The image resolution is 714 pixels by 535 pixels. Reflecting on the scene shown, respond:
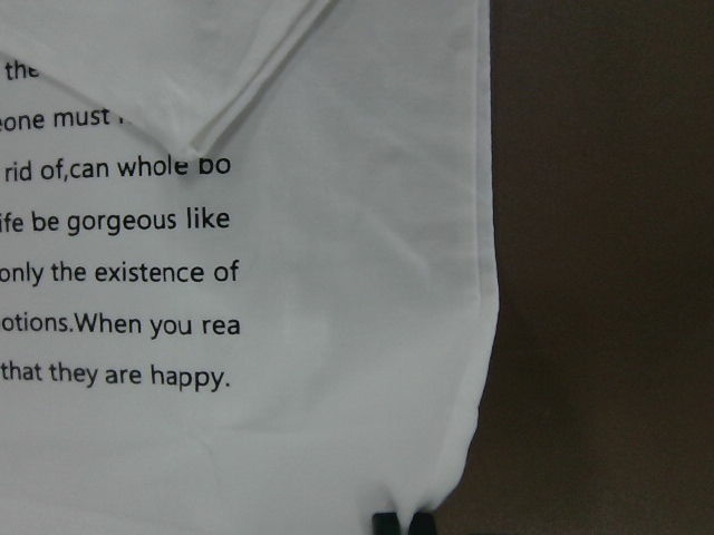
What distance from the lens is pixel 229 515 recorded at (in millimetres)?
219

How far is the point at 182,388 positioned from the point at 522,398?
14.2cm

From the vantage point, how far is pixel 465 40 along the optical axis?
19.8 cm

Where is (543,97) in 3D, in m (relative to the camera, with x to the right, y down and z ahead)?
(0.070, -0.064, 0.196)

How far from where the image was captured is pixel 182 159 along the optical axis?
8.31 inches

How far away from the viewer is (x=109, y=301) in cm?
22.5

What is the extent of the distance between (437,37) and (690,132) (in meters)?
0.100

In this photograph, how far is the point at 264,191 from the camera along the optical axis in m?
0.212

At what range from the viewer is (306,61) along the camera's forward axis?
207mm

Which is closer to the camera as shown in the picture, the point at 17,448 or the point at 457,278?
the point at 457,278

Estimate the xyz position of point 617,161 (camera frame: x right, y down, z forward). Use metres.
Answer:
(0.097, -0.039, 0.193)

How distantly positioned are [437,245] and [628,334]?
0.261ft

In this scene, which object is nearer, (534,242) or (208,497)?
(534,242)

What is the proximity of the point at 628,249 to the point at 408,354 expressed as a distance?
0.304 feet

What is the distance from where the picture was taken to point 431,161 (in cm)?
20.2

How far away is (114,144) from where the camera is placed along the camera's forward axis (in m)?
0.221

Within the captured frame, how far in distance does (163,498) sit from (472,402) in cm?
14.2

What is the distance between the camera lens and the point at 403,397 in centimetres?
20.3

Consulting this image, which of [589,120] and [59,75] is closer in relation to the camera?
[589,120]

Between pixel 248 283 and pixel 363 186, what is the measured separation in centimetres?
6.3

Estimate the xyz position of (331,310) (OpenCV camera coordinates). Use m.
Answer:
(-0.011, 0.018, 0.211)
